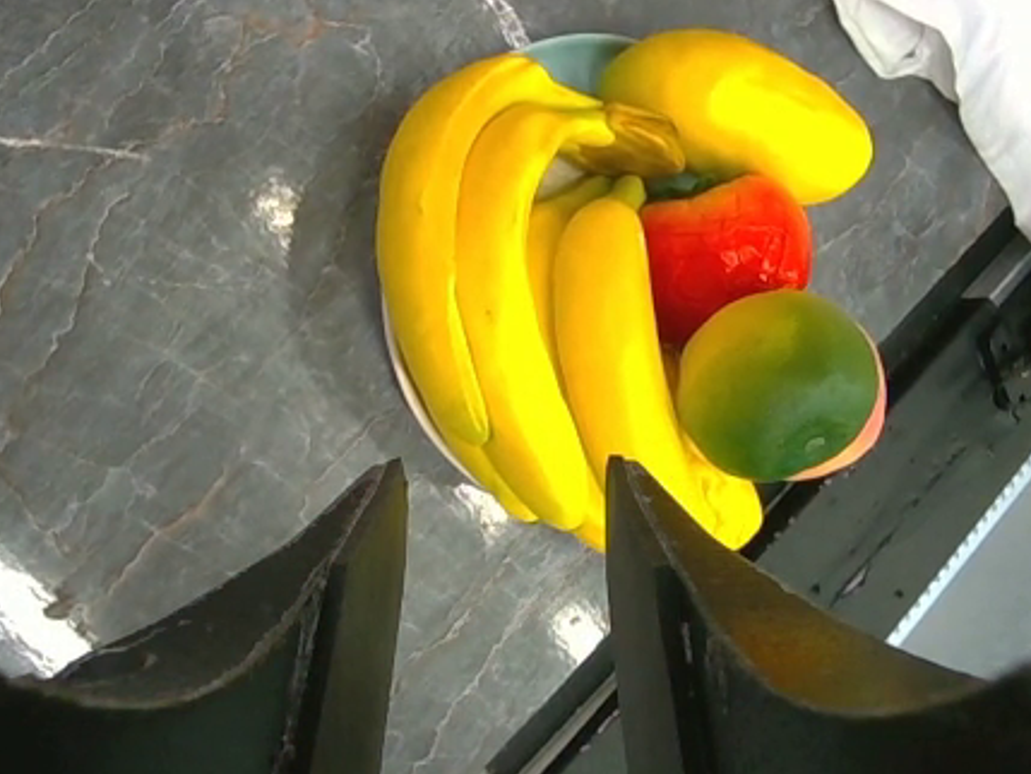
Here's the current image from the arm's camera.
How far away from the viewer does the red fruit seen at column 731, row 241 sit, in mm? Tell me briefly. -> Roughly 361 millimetres from the viewpoint.
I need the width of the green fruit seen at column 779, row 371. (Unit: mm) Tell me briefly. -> Something like 72 millimetres.
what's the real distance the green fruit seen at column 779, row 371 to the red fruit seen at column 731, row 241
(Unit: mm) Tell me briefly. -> 61 millimetres or so.
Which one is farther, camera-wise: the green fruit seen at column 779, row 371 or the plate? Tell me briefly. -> The plate, I'd say.
